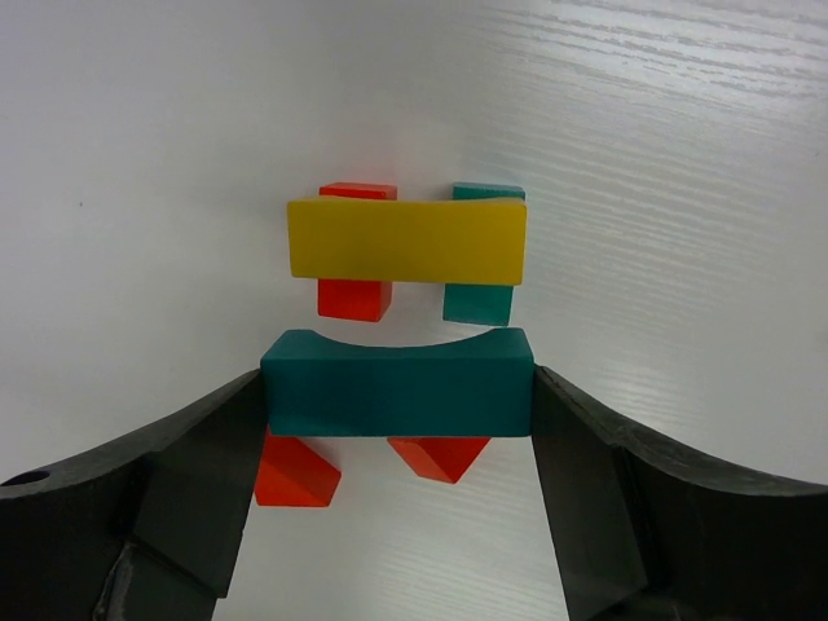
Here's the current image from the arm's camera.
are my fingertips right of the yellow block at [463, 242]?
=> No
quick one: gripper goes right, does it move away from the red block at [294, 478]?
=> Yes
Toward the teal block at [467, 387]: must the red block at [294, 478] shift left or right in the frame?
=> Right
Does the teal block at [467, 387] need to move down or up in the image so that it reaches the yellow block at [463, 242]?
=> Up
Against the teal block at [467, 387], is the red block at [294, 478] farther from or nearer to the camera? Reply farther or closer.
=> Farther
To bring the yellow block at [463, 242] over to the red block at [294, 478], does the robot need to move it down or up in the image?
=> Down
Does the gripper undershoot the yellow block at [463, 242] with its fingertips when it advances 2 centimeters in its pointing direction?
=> Yes
